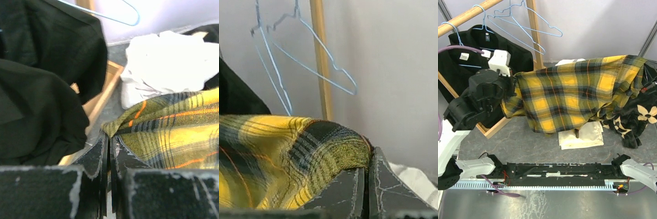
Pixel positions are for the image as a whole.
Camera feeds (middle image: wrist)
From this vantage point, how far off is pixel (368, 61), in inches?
30.8in
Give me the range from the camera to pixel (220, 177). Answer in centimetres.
28.8cm
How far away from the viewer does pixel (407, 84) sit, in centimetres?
76.5cm
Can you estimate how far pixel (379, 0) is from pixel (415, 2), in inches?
3.3in
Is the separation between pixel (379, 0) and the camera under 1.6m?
yep
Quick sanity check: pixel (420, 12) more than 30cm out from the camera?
yep
